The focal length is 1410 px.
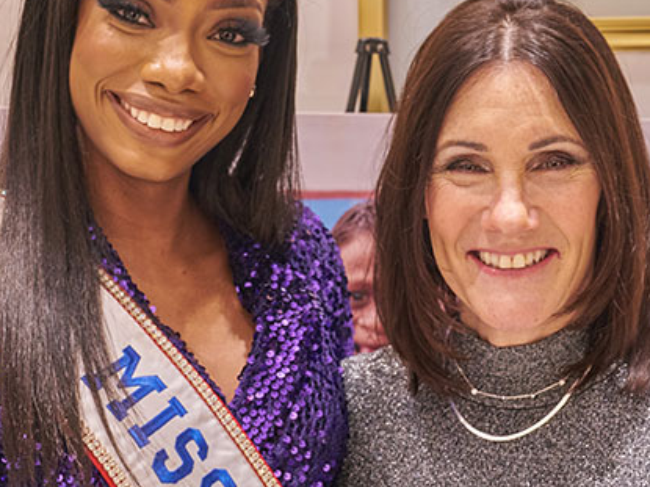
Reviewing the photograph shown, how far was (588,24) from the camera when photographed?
3.61 ft

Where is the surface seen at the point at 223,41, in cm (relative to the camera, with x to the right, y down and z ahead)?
(-9, -17, 120)

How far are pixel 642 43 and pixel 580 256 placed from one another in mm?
775

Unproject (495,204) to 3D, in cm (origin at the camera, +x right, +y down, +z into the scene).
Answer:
(13, -3, 108)

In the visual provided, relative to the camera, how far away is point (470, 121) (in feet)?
3.55

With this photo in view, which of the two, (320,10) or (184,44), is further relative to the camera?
(320,10)

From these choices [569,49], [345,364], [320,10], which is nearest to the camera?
[569,49]

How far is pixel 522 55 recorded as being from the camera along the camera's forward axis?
107cm

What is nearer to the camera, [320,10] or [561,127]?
[561,127]

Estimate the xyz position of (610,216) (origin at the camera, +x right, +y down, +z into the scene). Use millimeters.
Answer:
(220, -20, 1090)

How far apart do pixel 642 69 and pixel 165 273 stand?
2.67 feet

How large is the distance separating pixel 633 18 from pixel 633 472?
87 cm

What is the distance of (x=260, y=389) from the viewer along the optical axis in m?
1.22

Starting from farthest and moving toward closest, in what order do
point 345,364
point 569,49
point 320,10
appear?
point 320,10 → point 345,364 → point 569,49

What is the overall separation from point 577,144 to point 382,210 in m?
0.18

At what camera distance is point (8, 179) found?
118cm

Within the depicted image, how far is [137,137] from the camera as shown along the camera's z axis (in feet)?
3.82

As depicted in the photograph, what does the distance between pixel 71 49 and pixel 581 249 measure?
45cm

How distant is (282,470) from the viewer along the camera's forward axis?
1203 mm

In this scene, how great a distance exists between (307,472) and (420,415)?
109 mm

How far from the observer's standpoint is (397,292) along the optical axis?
3.94 ft

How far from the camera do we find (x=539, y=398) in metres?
1.14
